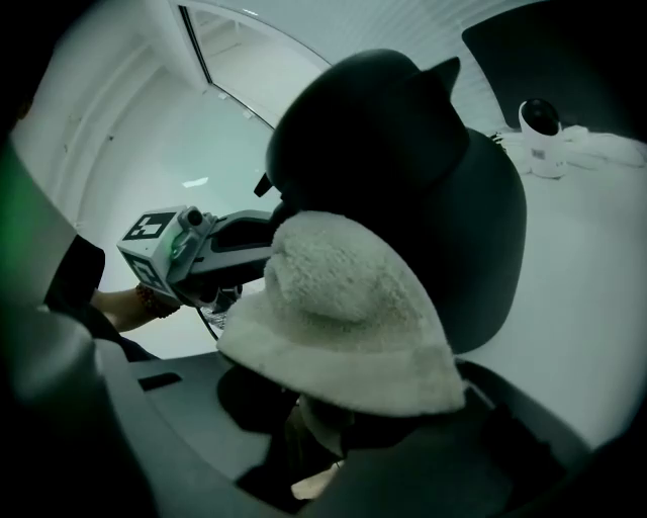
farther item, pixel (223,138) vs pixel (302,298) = Pixel (223,138)
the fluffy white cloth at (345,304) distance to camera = 7.0 centimeters
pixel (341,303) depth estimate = 7.1 centimeters
